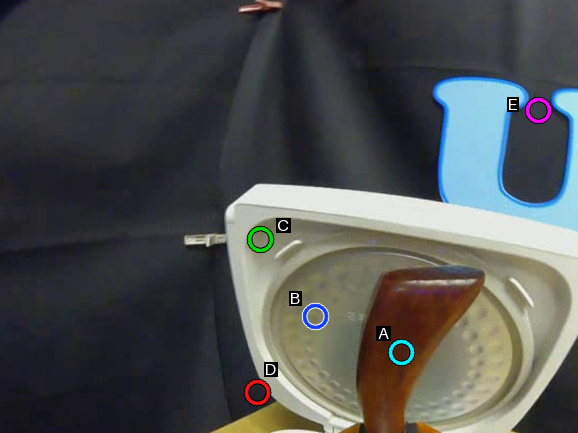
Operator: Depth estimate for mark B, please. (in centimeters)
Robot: 22.0 cm
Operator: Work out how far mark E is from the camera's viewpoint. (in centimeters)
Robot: 41.6 cm
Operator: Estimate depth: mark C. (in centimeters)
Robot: 20.8 cm
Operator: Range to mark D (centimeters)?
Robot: 76.7 cm
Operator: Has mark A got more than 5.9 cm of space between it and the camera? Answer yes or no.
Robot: yes
